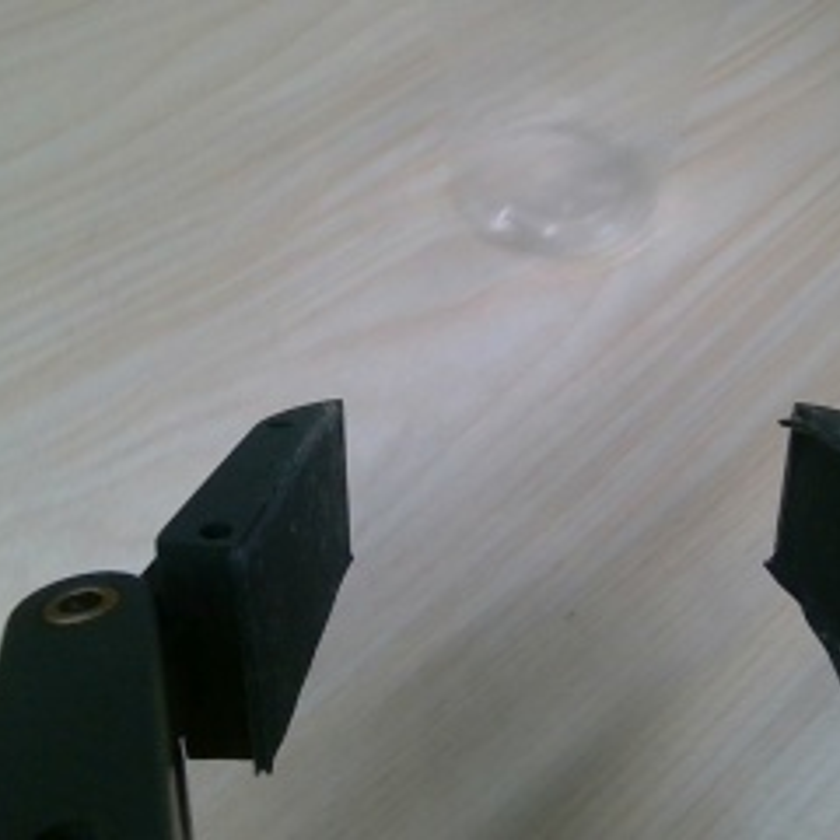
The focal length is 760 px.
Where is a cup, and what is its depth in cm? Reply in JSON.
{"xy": [568, 71], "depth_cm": 16.0}
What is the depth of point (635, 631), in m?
0.130
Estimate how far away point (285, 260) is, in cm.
16.9
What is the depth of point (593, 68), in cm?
16.0
